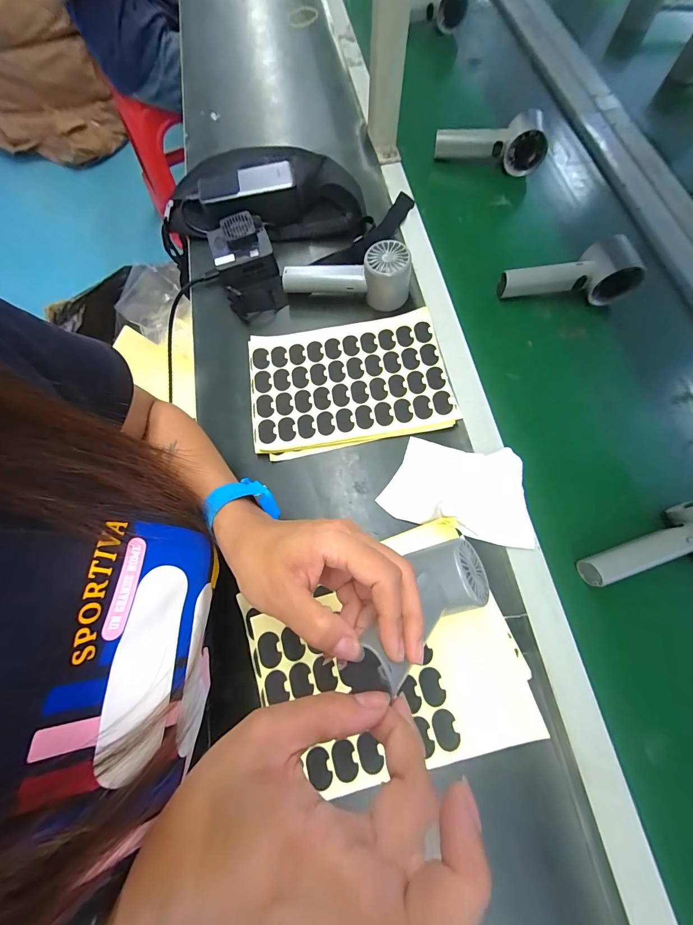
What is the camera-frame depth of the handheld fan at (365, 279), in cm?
42.5
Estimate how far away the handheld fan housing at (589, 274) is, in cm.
41.5
